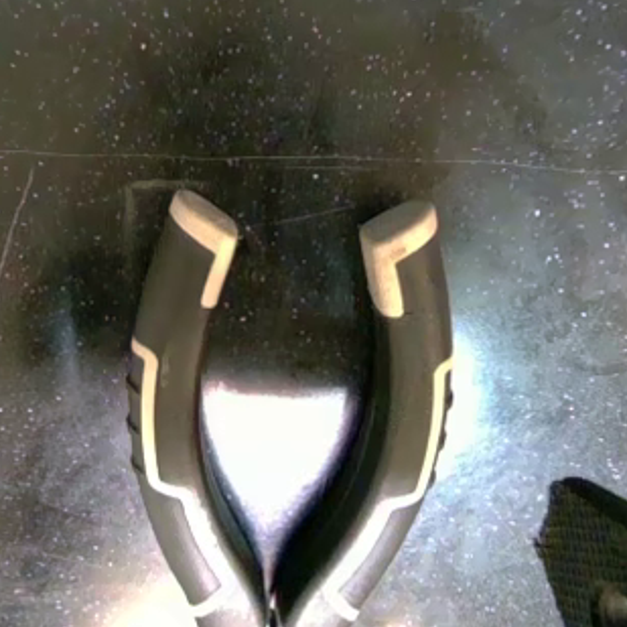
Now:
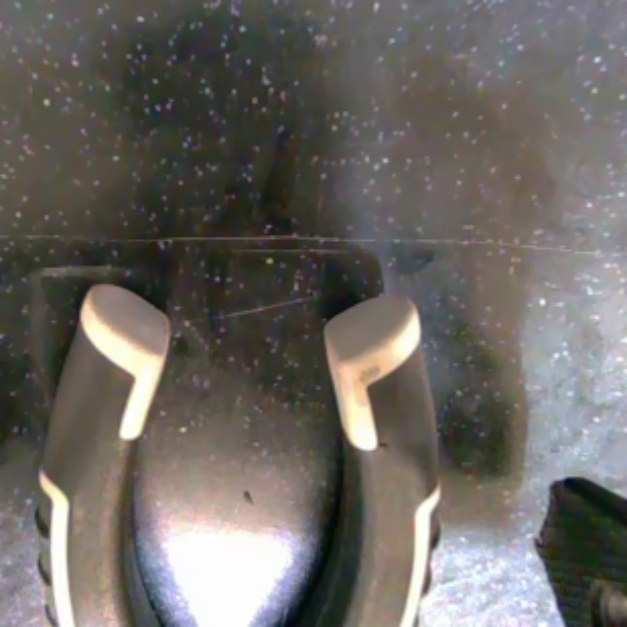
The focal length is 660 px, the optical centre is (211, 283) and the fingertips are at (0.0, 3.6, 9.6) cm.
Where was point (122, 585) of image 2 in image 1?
[196, 435]
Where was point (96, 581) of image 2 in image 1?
[177, 427]
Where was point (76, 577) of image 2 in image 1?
[160, 425]
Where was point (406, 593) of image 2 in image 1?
[426, 442]
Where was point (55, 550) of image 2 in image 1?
[145, 404]
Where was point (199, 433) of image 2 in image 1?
[256, 322]
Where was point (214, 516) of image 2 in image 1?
[266, 392]
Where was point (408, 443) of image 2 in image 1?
[428, 313]
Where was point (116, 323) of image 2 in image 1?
[199, 212]
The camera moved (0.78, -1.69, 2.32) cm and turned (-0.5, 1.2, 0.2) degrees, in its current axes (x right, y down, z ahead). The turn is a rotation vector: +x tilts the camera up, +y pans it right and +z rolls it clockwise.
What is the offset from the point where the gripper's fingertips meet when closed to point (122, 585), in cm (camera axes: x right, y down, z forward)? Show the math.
Same point in image 1: (196, 435)
Lens distortion: small
Corrected for the turn = (196, 435) rotated by (0.5, -1.2, -0.2) degrees = (183, 429)
Shift in y = 429 - 585 = -156 px
Pixels from centre = 429 - 283 = 146 px
Depth = (focal length · move down - pixels from centre · move ahead) / shift = (660 · (-1.69) - 146 · 2.32) / (-156) = (-1115.4 - 338.72) / (-156) = -1454.12 / (-156) = 9.3 cm
Right of the camera = (x - centre x) · depth / focal length = (122 - 211) · 9.3 / 660 = -1.3 cm
Down from the camera = (y - centre y) · depth / focal length = (585 - 283) · 9.3 / 660 = 4.3 cm
From the fingertips = (right, down, depth) - fingertips = (-1.3, 4.3, 9.3) - (0.0, 3.6, 9.6) = (-1.3, 0.7, -0.3) cm
Would the fingertips close on that exact spot? yes
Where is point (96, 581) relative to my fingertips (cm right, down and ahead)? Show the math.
Same point in image 1: (177, 427)
Lens distortion: small
Corrected for the turn = (177, 427) rotated by (0.5, -1.2, -0.2) degrees = (164, 421)
Shift in y = 421 - 581 = -160 px
Pixels from centre = 421 - 283 = 138 px
Depth = (focal length · move down - pixels from centre · move ahead) / shift = (660 · (-1.69) - 138 · 2.32) / (-160) = (-1115.4 - 320.16) / (-160) = -1435.56 / (-160) = 9.0 cm
Right of the camera = (x - centre x) · depth / focal length = (96 - 211) · 9.0 / 660 = -1.6 cm
Down from the camera = (y - centre y) · depth / focal length = (581 - 283) · 9.0 / 660 = 4.1 cm
From the fingertips = (right, down, depth) - fingertips = (-1.6, 4.1, 9.0) - (0.0, 3.6, 9.6) = (-1.6, 0.5, -0.6) cm
Would the fingertips close on that exact spot? yes
